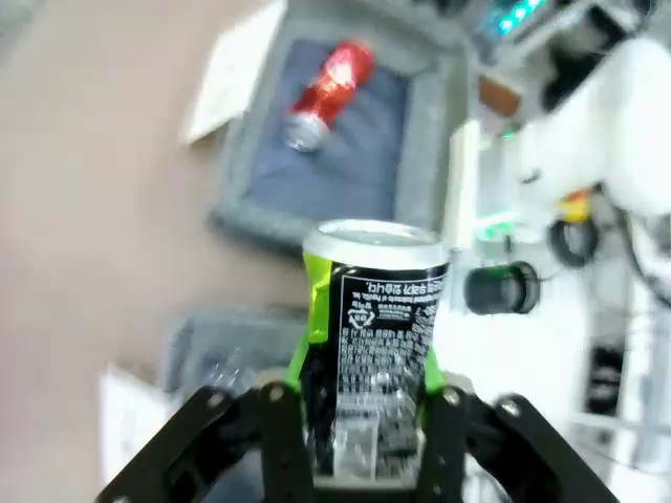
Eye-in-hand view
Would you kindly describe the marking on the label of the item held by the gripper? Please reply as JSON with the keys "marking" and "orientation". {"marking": "small pale printed text with a recycling symbol", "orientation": "upside down"}
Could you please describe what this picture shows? A gripper holds a can with a printed label in front of the camera, with grey bins, another can and some blurry equipment in the background.
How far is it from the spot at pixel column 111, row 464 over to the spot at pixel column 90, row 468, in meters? 0.069 m
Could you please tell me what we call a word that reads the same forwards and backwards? A palindrome
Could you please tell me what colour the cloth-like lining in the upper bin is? The lining in the upper bin is dark blue-grey.
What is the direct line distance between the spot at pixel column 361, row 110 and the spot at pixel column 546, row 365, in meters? 0.581 m
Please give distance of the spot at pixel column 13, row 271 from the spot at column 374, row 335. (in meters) 0.373 m
